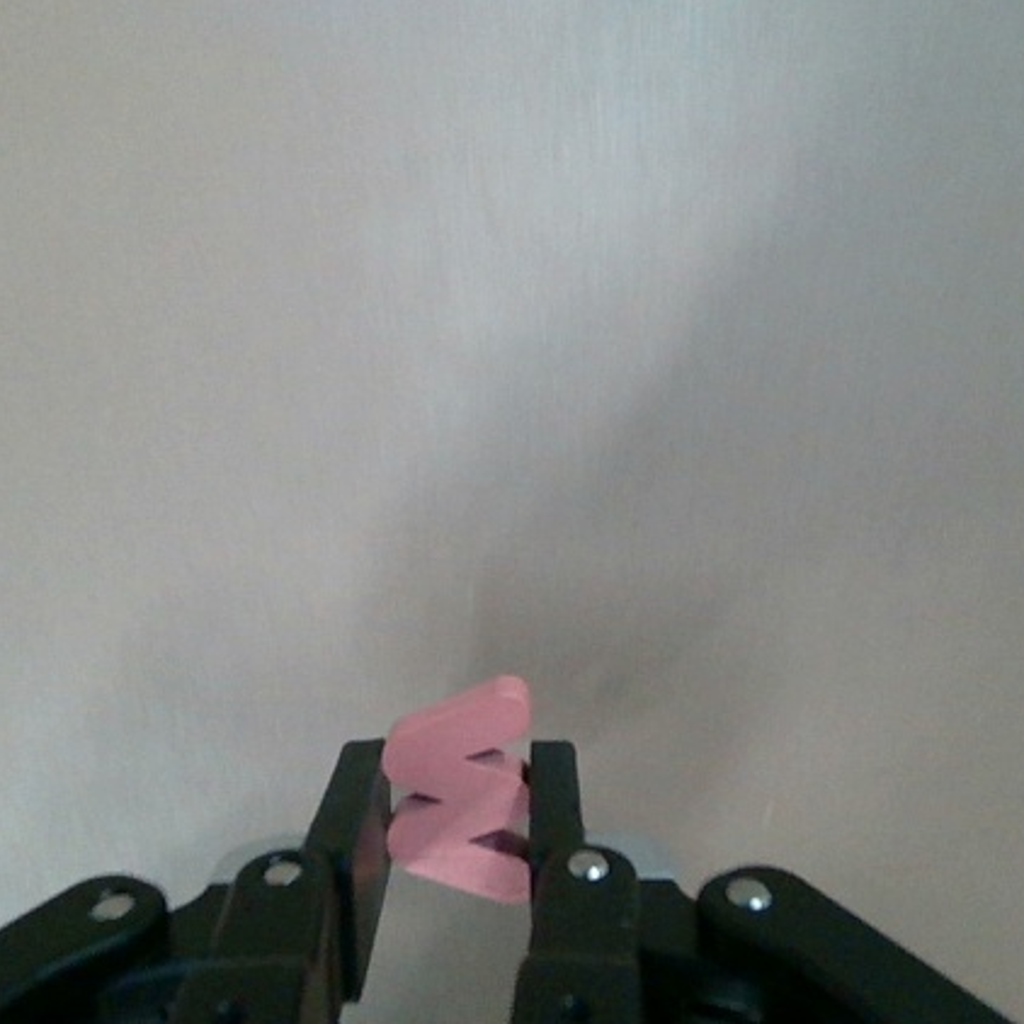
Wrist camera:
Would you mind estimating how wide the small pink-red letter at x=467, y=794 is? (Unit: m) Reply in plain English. About 0.021 meters.
